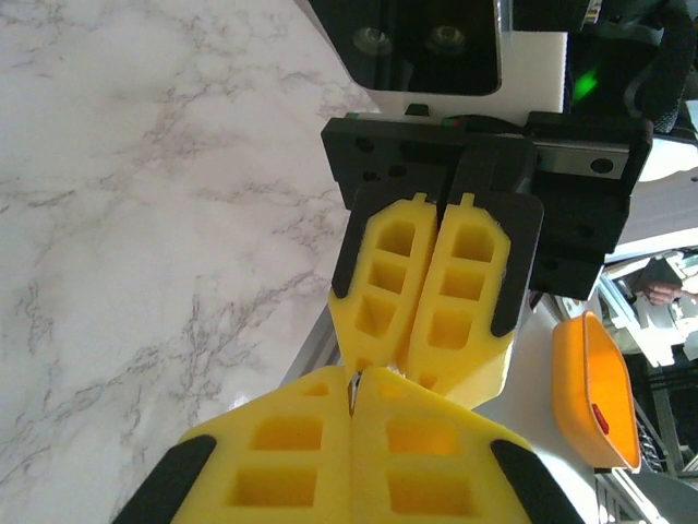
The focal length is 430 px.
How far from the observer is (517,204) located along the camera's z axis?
11.4 centimetres

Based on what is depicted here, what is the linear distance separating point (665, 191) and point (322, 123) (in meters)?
0.362

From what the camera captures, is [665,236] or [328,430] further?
[665,236]

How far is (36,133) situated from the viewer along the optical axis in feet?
0.953

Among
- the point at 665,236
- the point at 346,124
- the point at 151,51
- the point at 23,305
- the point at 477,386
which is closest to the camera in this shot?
the point at 477,386

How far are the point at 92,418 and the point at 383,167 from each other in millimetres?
230

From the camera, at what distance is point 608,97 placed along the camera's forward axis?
0.632 ft

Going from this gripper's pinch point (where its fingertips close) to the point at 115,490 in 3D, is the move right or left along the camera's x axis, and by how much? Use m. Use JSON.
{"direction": "left", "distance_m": 0.136}

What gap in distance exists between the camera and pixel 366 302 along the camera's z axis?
12.3cm

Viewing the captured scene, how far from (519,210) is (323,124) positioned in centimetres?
44.7

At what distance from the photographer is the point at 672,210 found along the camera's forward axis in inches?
13.70

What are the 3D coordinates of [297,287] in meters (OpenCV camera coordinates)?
(-0.047, 0.026, 0.400)

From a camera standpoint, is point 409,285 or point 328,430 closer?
point 328,430

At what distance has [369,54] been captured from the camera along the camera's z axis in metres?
0.106

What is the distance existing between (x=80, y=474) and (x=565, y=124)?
11.43 inches

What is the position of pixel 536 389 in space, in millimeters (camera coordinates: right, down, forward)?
(283, 194, 638)

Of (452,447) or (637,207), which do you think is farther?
(637,207)

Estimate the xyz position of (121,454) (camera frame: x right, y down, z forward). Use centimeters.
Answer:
(-13.6, 11.7, 25.4)

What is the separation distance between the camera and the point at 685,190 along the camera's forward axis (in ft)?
1.147

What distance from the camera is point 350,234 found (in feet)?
0.424

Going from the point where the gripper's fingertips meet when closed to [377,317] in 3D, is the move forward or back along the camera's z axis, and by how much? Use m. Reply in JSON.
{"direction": "forward", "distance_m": 0.028}

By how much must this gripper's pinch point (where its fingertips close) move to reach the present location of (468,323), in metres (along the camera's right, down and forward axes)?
(0.031, -0.013, 0.017)

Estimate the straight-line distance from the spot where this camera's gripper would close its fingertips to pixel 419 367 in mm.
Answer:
24

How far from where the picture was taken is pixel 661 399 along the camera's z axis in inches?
122.01

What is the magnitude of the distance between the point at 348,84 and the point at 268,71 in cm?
15.2

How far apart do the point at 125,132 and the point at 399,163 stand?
288 millimetres

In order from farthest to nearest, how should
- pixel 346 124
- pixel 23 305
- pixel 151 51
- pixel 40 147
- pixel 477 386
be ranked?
pixel 151 51 → pixel 40 147 → pixel 23 305 → pixel 346 124 → pixel 477 386
